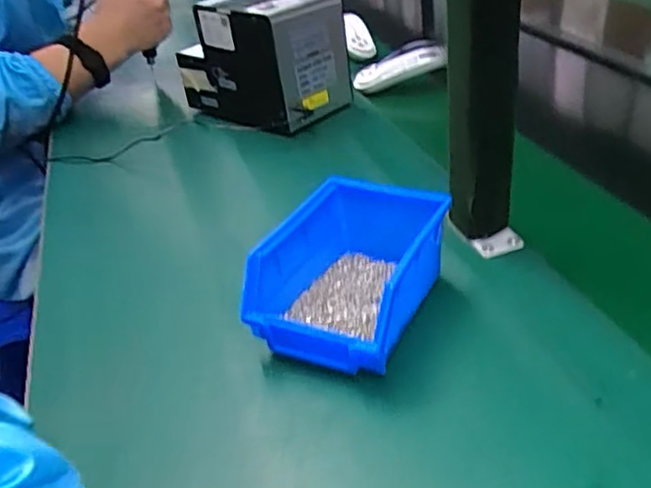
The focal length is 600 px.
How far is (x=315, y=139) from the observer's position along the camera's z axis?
30.05 inches

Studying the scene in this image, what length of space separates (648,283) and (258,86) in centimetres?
49.8

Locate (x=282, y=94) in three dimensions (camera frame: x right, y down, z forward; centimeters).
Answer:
(-4.5, -17.4, 72.1)

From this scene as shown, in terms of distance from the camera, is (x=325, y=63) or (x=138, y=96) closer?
(x=325, y=63)

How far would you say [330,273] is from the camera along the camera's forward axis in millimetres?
500

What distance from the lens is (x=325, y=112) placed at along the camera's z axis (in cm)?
78.7

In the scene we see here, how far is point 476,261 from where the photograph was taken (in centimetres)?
50.3

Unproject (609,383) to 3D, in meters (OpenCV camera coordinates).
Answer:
(0.187, 0.093, 0.371)

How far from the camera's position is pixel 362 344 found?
15.33 inches

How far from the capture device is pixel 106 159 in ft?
2.43

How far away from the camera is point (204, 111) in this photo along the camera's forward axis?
0.83 metres

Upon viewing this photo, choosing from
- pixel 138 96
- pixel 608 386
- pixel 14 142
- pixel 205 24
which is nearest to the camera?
pixel 608 386

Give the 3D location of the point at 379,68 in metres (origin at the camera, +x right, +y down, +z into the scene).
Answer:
(0.082, -0.253, 0.865)

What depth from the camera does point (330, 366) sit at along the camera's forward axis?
412mm

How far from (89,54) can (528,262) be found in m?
0.65

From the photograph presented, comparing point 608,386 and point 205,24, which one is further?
point 205,24

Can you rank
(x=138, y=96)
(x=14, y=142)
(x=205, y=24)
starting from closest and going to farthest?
(x=205, y=24)
(x=14, y=142)
(x=138, y=96)

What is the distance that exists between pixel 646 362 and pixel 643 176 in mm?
1682

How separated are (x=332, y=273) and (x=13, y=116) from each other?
0.50m

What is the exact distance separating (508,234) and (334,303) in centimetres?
17.3

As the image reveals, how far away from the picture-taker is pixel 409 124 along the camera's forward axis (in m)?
0.87

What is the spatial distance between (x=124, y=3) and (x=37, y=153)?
0.24 meters
